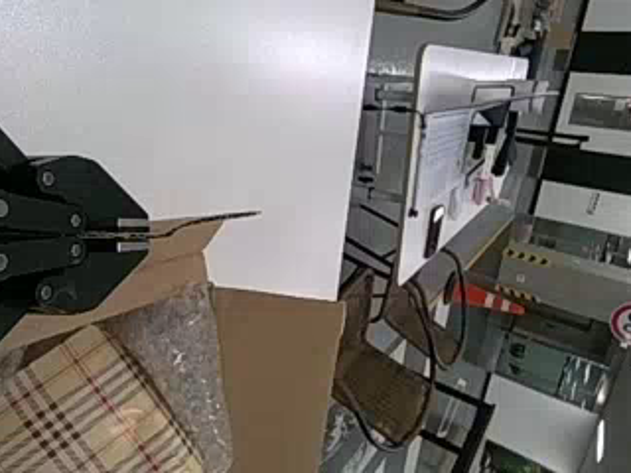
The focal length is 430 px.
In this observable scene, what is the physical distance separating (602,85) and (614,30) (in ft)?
3.258

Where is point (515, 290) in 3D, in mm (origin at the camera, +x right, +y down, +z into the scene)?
(3620, 983, 7668)

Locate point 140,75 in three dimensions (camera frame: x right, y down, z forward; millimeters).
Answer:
(-113, -104, 275)

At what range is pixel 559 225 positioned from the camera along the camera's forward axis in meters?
8.919

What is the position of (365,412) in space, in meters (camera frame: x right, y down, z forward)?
(0.191, 0.675, 1.626)

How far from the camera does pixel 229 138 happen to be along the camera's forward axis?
1.157 feet

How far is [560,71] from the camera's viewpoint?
8.371m

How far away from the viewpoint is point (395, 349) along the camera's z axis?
3796 mm

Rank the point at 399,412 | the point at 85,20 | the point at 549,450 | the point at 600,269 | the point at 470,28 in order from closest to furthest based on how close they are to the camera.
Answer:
the point at 85,20 < the point at 399,412 < the point at 470,28 < the point at 600,269 < the point at 549,450

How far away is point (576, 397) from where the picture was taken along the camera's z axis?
859.7 cm

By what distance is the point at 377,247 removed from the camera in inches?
109.25

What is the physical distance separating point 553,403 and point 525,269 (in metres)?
3.085

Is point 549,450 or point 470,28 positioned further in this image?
point 549,450

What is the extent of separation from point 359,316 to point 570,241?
8767 mm

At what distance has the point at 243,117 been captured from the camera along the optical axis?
0.360m

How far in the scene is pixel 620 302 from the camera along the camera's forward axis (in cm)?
683.8

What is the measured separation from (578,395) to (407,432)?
29.384ft

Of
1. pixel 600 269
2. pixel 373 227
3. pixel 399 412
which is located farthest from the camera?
pixel 600 269

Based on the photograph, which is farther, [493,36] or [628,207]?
[628,207]

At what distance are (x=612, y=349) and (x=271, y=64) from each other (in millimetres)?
10445

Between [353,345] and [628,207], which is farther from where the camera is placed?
[628,207]

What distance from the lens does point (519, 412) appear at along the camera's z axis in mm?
8543

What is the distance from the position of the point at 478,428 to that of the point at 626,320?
3.142m
